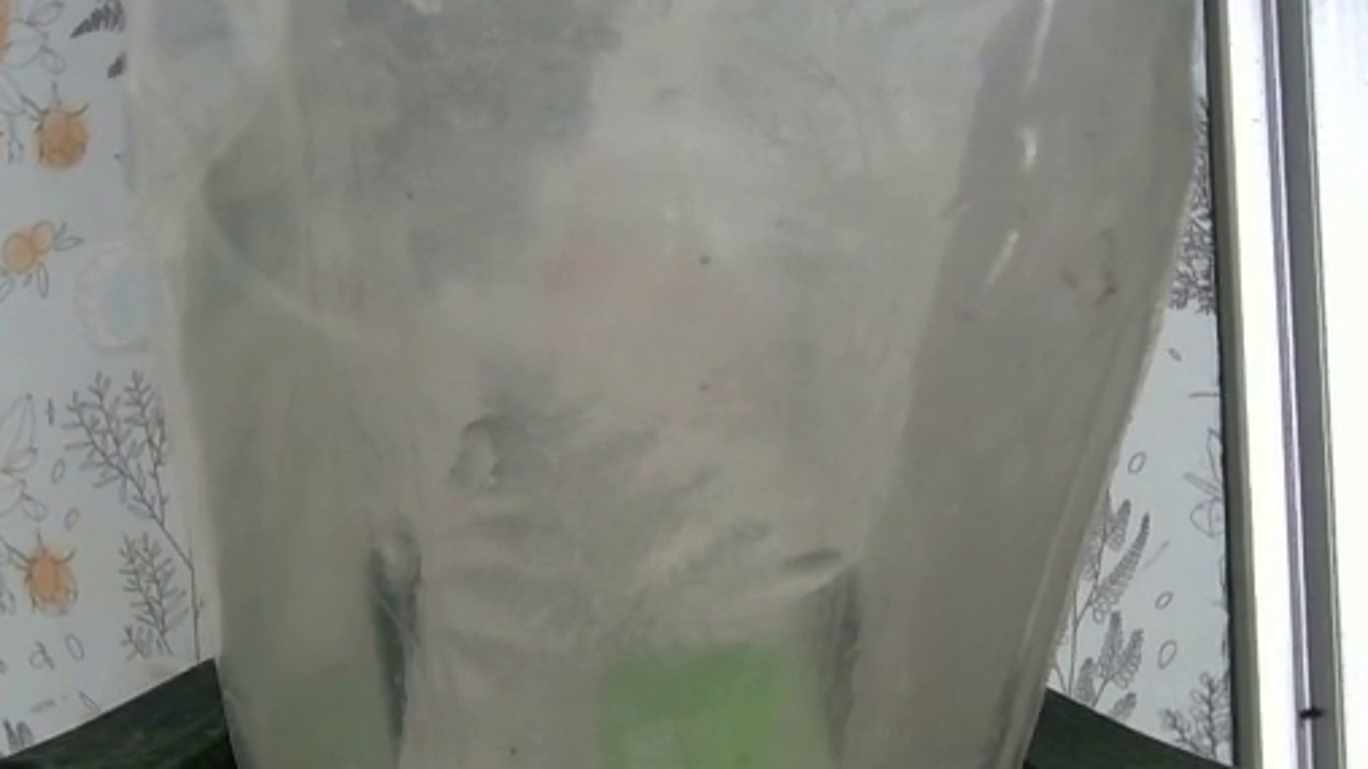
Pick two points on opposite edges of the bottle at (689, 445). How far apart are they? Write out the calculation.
Real size ~ 26.2 cm
Opposite edges: (190, 445), (1115, 445)
Size in pixels = 1115 - 190 = 925 px
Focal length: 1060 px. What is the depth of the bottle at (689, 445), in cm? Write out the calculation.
Depth = focal length * real size / size in pixels = 1060 * 26.2 / 925 = 30.0 cm
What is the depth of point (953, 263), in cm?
27.0
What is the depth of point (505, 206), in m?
0.301
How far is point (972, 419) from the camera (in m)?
0.271
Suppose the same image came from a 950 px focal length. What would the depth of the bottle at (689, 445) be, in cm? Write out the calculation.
Depth = focal length * real size / size in pixels = 950 * 26.2 / 925 = 26.9 cm
